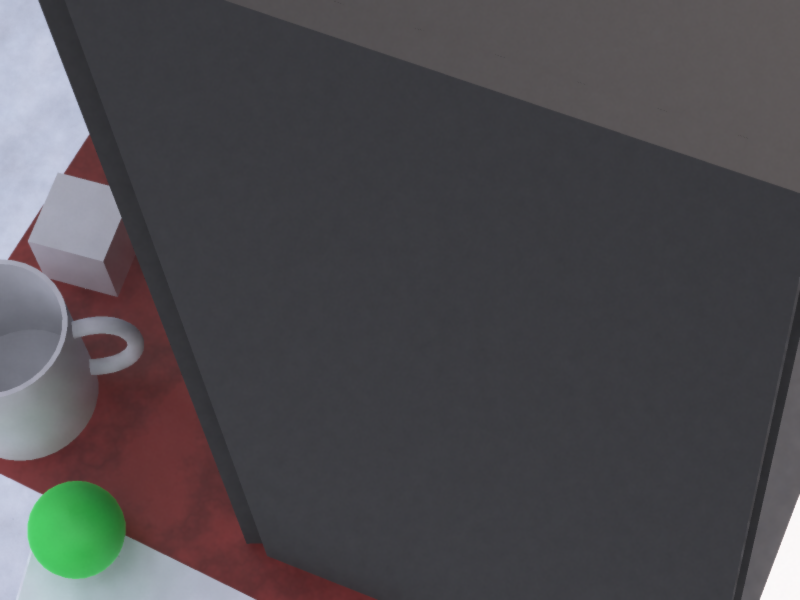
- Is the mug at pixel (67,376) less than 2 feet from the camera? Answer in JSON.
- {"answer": false}
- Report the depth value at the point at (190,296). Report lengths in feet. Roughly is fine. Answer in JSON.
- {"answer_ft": 3}
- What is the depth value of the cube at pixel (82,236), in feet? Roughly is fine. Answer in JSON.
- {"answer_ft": 4}
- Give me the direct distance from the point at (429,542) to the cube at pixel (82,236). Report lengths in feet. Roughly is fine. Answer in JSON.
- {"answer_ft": 1}
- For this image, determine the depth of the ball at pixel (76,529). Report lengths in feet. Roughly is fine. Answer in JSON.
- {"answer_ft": 4}
